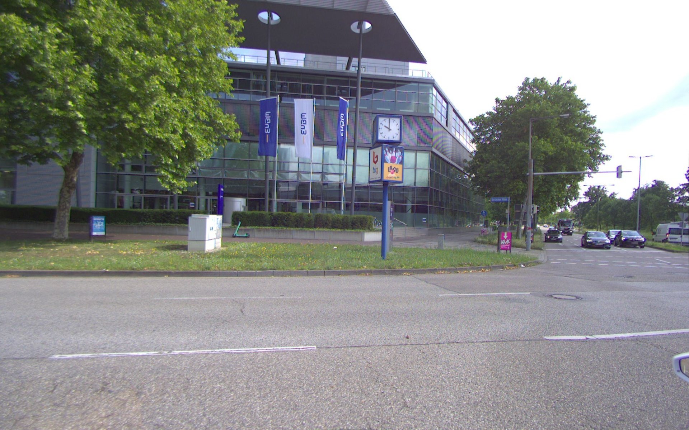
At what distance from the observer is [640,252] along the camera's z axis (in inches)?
1279

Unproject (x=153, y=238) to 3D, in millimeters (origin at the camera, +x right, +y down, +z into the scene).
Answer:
(-13158, 1370, 24034)

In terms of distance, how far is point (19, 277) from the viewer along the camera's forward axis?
990cm

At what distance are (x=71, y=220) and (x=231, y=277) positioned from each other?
20.3 meters

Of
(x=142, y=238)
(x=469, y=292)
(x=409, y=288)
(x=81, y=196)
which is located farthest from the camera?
(x=81, y=196)

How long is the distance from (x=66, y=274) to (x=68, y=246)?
25.3 ft

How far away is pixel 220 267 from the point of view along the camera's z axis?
1198cm

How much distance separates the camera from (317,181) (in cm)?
3883

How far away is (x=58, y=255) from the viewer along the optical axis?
45.6 feet

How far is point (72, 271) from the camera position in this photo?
35.0 ft

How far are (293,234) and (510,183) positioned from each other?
70.5 feet

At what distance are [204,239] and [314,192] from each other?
16.1m

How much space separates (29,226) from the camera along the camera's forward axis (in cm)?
2317

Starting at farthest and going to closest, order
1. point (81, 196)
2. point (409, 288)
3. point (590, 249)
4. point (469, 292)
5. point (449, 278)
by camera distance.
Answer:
point (81, 196) > point (590, 249) > point (449, 278) > point (409, 288) > point (469, 292)

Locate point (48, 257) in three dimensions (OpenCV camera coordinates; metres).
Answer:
(-11.21, 1.45, 13.26)

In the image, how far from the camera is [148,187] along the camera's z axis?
140ft

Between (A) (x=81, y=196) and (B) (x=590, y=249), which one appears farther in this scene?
(A) (x=81, y=196)

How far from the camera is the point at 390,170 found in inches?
576

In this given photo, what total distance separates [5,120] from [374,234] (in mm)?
20601

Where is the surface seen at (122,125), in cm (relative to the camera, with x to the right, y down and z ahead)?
(-770, -304, 1209)

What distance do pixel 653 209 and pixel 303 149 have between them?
2709 inches

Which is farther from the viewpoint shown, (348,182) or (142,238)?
(348,182)

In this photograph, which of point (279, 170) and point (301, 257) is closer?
point (301, 257)
